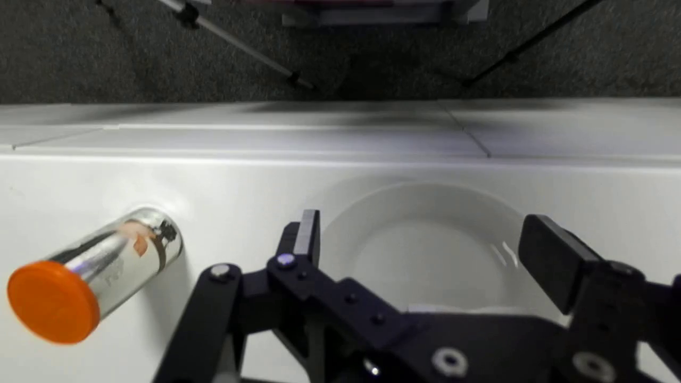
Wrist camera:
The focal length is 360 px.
[request] checking depth order, the point at x=100, y=246 or the point at x=540, y=121 nearer the camera?
[reply] The point at x=100, y=246.
[request] checking depth order, the point at x=205, y=303 or the point at x=393, y=50 nearer the camera?
[reply] The point at x=205, y=303.
[request] Distance, the point at x=100, y=246 to the point at x=393, y=50, in centimeters?
[reply] 103.7 cm.
[request] What's the camera depth reading for the point at x=127, y=351, in centimeters?
[reply] 48.2 cm.
[request] distance camera the point at x=140, y=300
(in centimeters)
[reply] 45.0 cm.
[request] What's the z-distance of the point at x=78, y=234 from the camera, in centimeters?
[reply] 43.3 cm.
